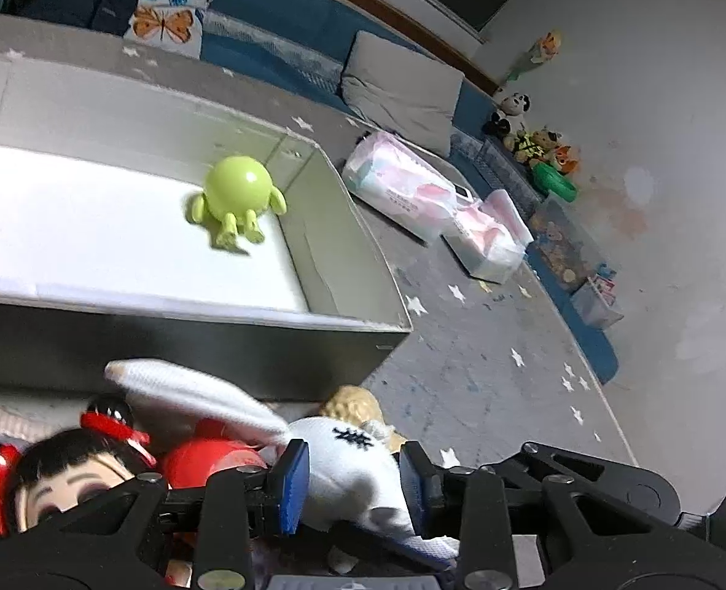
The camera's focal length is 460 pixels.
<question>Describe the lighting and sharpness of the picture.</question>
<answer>The scene is lit well enough to see clearly, though the image is a little soft and grainy.</answer>
<question>Tell me which of the green toy at (237, 196) and the box at (131, 314) sits nearer to the lens.</question>
<answer>the box</answer>
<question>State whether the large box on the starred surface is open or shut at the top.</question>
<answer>open</answer>
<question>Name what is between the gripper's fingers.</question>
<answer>a white plush toy with a long ear</answer>
